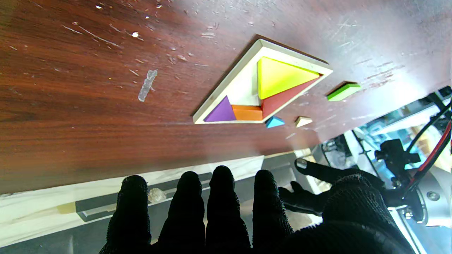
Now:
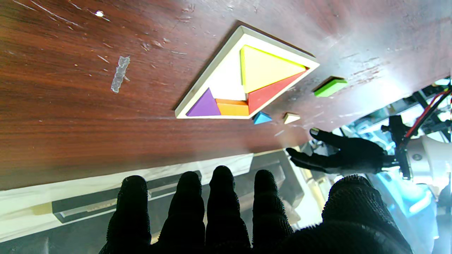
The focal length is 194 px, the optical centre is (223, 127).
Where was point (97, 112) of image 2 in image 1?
[124, 119]
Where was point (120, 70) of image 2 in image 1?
[147, 82]
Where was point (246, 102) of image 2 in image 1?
[261, 107]
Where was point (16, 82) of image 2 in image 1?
[57, 95]
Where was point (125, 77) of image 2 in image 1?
[151, 88]
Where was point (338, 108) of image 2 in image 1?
[351, 111]
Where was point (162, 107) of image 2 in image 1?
[182, 114]
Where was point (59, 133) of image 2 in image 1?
[87, 138]
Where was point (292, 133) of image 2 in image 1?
[304, 135]
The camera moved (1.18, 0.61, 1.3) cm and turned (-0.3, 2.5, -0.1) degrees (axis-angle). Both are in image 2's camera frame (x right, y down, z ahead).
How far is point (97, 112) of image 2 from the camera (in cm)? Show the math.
In image 1: (124, 119)
Lens distortion: small
With the camera's turn undone = (124, 119) rotated by (0.3, -2.5, 0.1) degrees = (113, 118)
Disparity in x = 113 - 97 = 16 px
Pixels from centre = 113 - 223 = -110 px
Depth = (focal length * move right - pixels from centre * move ahead) / disparity = (194 * 1.18 - (-110) * 1.3) / 16 = (228.92 - (-143)) / 16 = 371.92 / 16 = 23.2 cm
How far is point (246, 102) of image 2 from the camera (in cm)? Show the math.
In image 1: (261, 107)
Lens distortion: small
With the camera's turn undone = (261, 107) rotated by (0.3, -2.5, 0.1) degrees = (252, 106)
Disparity in x = 252 - 246 = 6 px, too small to triangulate
Depth: about 33.8 cm
